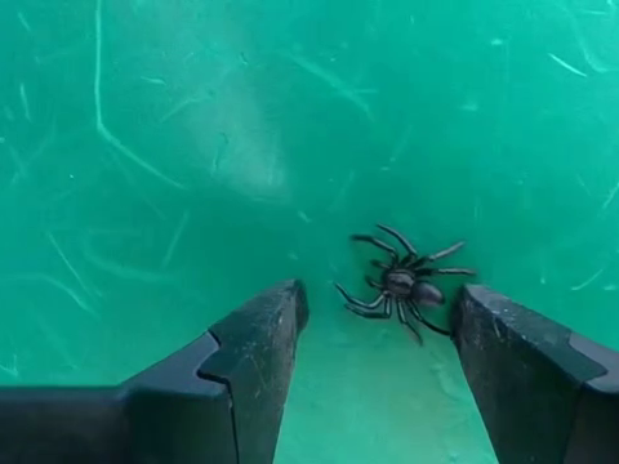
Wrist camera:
**What depth does the camera see the spot at pixel x=154, y=111 at? [mm] Answer in a sentence.**
The spot at pixel x=154, y=111 appears at a camera distance of 99 mm.

**Estimate the camera's range to the spot at pixel x=414, y=200. [mm] Answer in a sentence.**
From where the picture was taken, the spot at pixel x=414, y=200 is about 96 mm away.

**what is distance of the spot at pixel x=519, y=235 to the camera
[mm] Answer in a sentence.**
The camera is separated from the spot at pixel x=519, y=235 by 94 mm.

**depth of the black spider at x=401, y=286
[mm] Use a full sentence.**
The distance from the camera to the black spider at x=401, y=286 comes out to 97 mm.

**In three-dimensional space, how far apart are the black spider at x=401, y=286 and the spot at pixel x=519, y=235? [mm] Answer in a sentence.**
The spot at pixel x=519, y=235 lies at a distance from the black spider at x=401, y=286 of about 30 mm.

